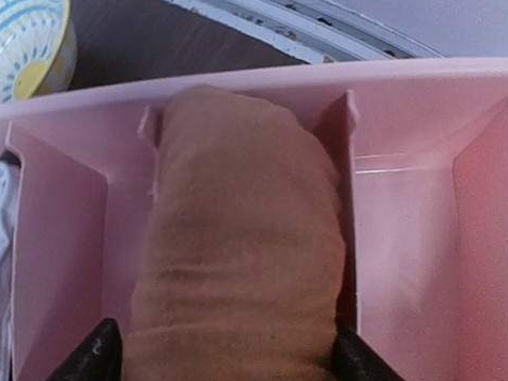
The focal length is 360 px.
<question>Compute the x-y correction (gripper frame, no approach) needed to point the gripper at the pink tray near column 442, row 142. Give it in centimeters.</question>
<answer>9.2 cm to the right, 3.5 cm up</answer>
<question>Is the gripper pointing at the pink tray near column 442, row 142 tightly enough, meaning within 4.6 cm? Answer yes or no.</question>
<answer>no</answer>
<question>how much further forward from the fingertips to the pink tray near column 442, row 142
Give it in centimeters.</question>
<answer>5.7 cm</answer>
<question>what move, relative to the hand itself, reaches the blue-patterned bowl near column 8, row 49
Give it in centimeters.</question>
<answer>15.1 cm to the left, 5.9 cm up, 17.1 cm forward</answer>
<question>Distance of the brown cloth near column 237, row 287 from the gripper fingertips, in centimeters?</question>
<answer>3.5 cm</answer>
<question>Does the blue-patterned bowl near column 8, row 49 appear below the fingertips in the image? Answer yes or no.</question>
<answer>no</answer>
